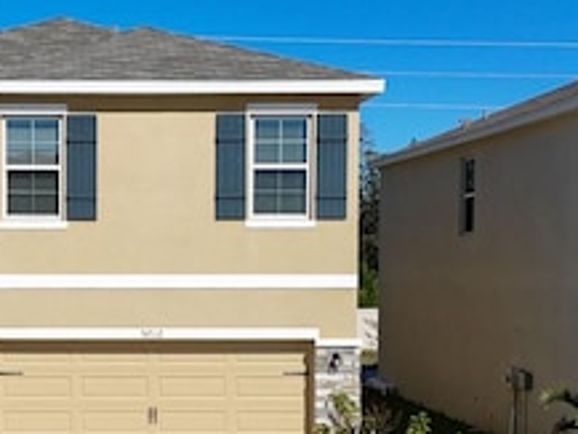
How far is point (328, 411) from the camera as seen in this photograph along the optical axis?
1330 centimetres

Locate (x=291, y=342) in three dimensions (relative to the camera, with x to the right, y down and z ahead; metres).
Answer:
(0.02, 1.81, 13.40)

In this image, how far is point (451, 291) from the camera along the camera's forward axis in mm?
19352

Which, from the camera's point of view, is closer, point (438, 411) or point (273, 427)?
point (273, 427)

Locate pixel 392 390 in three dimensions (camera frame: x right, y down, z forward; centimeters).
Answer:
(231, 401, 2187)

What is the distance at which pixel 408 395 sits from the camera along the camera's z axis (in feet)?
70.0

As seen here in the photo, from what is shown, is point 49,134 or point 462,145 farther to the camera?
point 462,145

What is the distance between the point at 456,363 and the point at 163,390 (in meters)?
7.69

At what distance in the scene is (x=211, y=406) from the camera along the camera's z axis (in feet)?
43.3

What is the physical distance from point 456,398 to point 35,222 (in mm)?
9764

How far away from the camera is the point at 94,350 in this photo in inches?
505

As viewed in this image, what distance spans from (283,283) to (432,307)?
7632 millimetres

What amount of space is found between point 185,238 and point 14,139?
9.33ft

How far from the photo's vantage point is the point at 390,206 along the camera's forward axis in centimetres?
2306

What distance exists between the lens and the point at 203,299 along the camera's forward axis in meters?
13.1

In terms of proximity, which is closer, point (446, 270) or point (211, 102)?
point (211, 102)

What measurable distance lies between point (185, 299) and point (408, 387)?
9.68 metres

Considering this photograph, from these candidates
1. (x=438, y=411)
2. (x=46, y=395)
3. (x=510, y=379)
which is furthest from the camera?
(x=438, y=411)

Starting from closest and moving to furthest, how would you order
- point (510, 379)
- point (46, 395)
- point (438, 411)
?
point (46, 395) < point (510, 379) < point (438, 411)

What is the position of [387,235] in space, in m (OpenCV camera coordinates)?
(2.30, 0.47, 23.26)

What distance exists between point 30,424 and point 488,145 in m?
9.99

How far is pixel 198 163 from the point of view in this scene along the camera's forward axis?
13.2 meters

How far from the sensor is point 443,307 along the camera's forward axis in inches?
776
